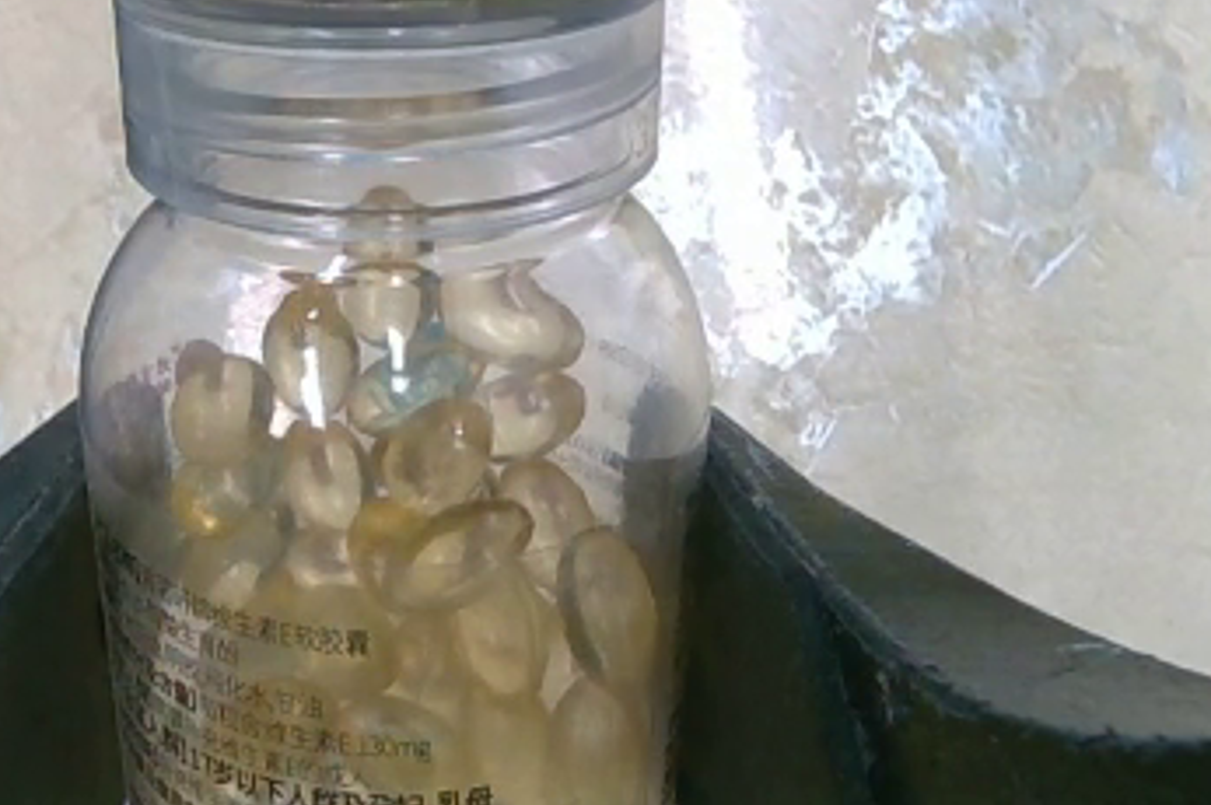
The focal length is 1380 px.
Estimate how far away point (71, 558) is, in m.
0.104
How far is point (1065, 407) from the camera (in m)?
0.318
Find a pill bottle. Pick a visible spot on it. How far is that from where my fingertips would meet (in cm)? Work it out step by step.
Where the fingertips would meet: at (403, 411), depth ≈ 14.9 cm
Pill bottle: at (393, 397), depth ≈ 9.1 cm
Ahead = object depth - fingertip depth = 9.1 - 14.9 = -5.8 cm
Right of the fingertips ≈ 0.0 cm
Down from the fingertips ≈ -0.8 cm
Total distance = sqrt(ahead^2 + right^2 + down^2) = sqrt((-5.8)^2 + 0.0^2 + (-0.8)^2) = 5.9 cm
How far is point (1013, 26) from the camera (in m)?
0.352
